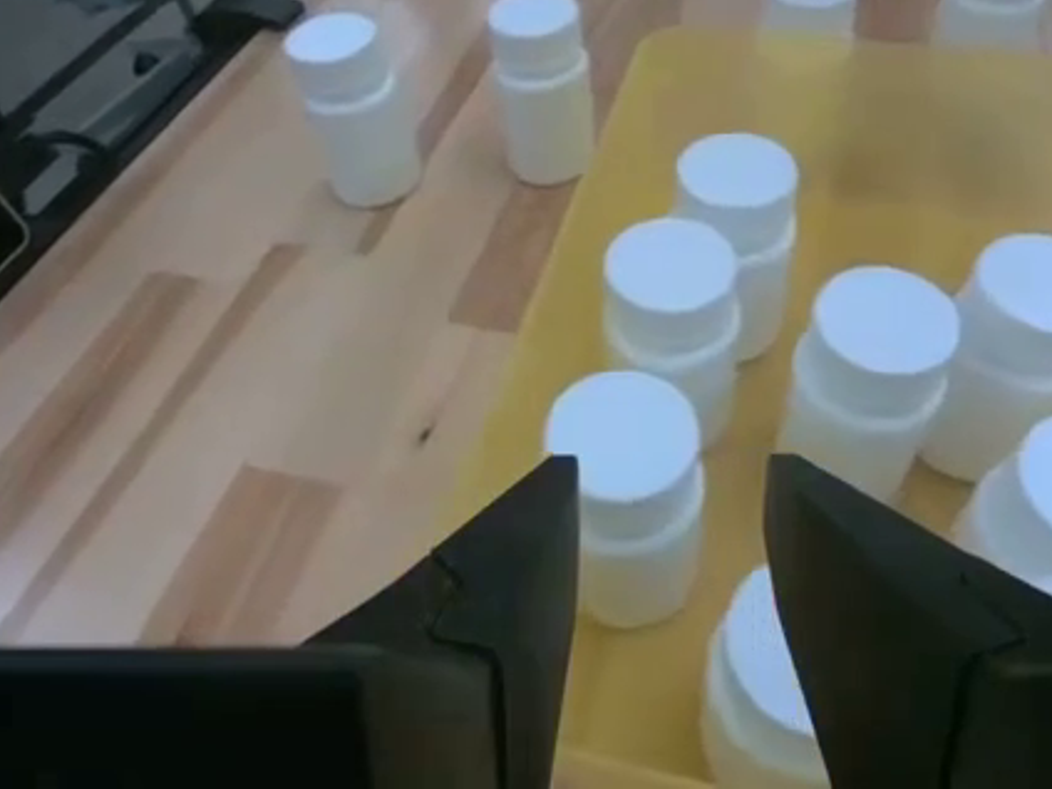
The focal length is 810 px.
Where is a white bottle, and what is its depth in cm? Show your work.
Location: (358, 107)
Endpoints: (327, 15), (389, 201)
Apparent size = sqrt((389 - 327)**2 + (201 - 15)**2) = 196 px
True size ~ 7.6 cm
Distance from the camera = focal length * true size / apparent size = 810 * 7.6 / 196 = 31.4 cm
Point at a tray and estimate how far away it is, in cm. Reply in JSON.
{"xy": [966, 147], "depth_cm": 30.7}
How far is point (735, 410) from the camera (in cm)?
27.0
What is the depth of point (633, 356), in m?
0.221
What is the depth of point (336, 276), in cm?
32.2
